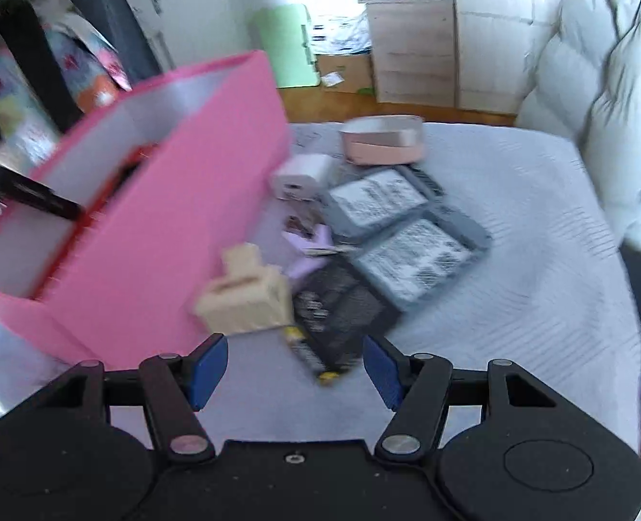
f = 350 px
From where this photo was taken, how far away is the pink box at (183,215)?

It's roughly 18.5 cm from the lens.

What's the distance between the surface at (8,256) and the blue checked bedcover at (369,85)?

I can't answer that: there isn't a blue checked bedcover in the photo.

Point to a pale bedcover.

(515,263)

